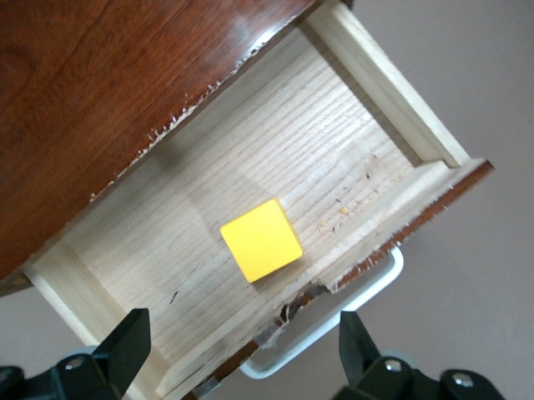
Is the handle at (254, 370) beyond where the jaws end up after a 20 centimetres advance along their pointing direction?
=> no
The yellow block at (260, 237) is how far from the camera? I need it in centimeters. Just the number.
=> 24.6
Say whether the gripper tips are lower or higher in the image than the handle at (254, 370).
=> higher
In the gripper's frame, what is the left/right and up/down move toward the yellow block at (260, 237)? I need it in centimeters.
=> 0.5 right and 2.2 up
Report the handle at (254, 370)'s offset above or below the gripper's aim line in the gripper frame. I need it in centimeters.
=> 9.2 down
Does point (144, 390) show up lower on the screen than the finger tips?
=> yes
